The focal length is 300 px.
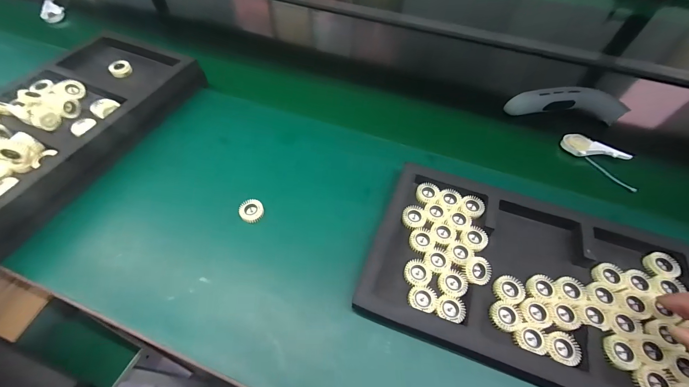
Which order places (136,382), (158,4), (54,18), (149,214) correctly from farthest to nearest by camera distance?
1. (158,4)
2. (136,382)
3. (54,18)
4. (149,214)

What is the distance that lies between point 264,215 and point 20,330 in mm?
400

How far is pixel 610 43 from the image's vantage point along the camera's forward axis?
0.886 meters

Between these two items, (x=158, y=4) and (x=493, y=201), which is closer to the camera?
(x=493, y=201)

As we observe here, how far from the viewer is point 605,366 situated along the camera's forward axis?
28.9cm

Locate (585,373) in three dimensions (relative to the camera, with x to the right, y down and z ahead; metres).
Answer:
(0.224, 0.167, 0.276)

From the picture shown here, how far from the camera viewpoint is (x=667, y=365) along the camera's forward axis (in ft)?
0.925

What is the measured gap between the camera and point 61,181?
392 millimetres

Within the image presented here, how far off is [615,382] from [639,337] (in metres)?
0.054

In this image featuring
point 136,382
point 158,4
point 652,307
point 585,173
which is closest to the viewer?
point 652,307

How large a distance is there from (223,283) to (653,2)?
3.908 ft

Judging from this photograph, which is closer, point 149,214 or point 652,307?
point 652,307

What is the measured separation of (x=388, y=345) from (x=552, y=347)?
0.543ft

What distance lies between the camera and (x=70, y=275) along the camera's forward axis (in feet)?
1.207

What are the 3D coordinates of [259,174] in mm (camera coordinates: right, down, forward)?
(-129, -29, 452)

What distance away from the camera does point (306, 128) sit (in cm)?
53.8

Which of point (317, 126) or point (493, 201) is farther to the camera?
point (317, 126)

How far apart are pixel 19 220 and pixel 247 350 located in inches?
12.85

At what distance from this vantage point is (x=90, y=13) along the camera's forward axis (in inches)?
53.74

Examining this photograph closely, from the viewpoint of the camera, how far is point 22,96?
45.1cm

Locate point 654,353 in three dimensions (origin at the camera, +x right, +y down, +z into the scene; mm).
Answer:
(303, 156, 290)

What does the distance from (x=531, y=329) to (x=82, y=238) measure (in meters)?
0.551

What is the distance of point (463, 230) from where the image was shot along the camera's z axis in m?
0.384
